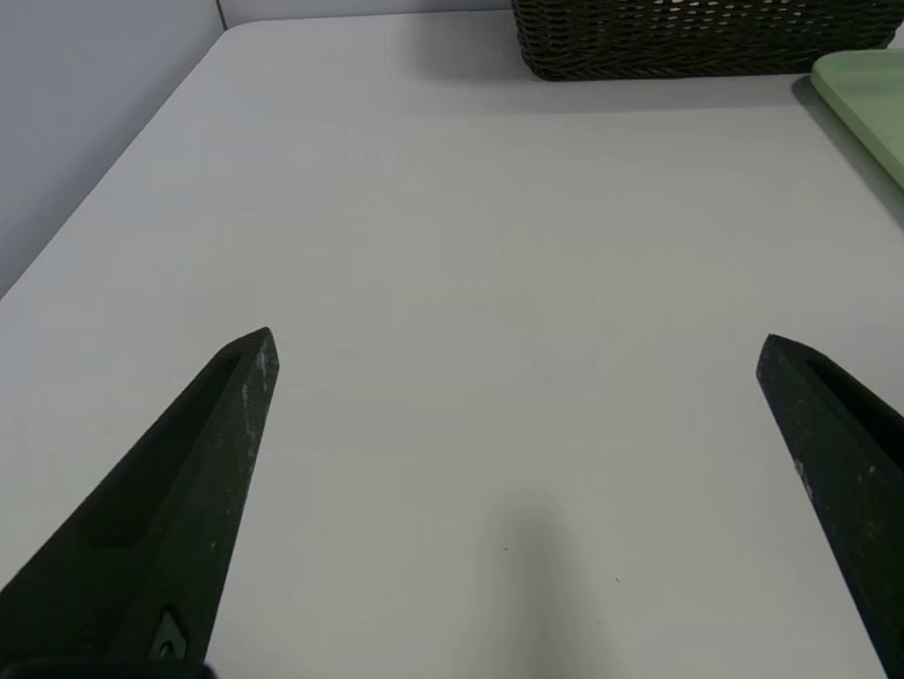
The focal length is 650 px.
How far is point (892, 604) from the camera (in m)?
0.084
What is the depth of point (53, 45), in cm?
35.5
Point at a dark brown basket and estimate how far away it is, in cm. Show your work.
Location: (591, 38)
Edges: (519, 39), (890, 39)
Size in pixels = 890 - 519 = 371 px
Actual size ~ 23.7 cm
Distance = focal length * actual size / size in pixels = 650 * 23.7 / 371 = 41.5 cm
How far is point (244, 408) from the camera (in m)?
0.106
